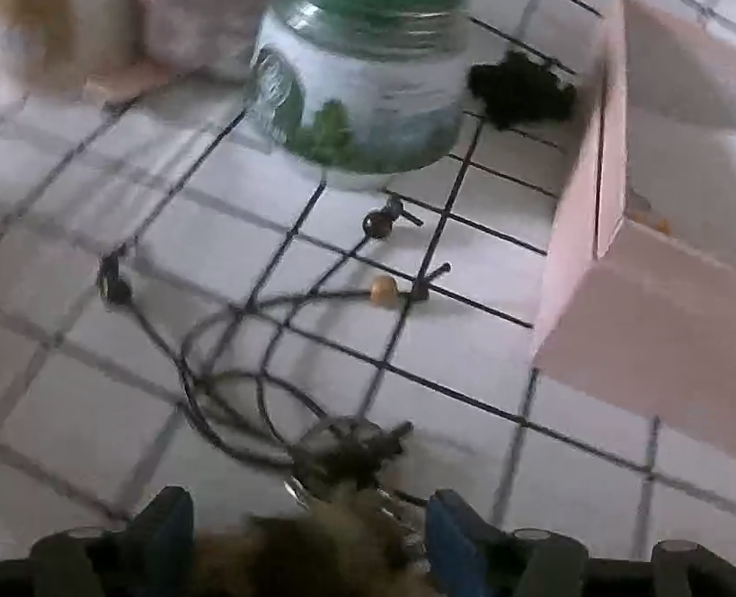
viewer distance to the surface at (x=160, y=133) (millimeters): 247
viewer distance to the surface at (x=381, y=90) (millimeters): 211
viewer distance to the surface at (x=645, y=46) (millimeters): 300
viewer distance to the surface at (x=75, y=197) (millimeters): 215
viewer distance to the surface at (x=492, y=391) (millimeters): 202
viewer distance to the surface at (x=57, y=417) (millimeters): 162
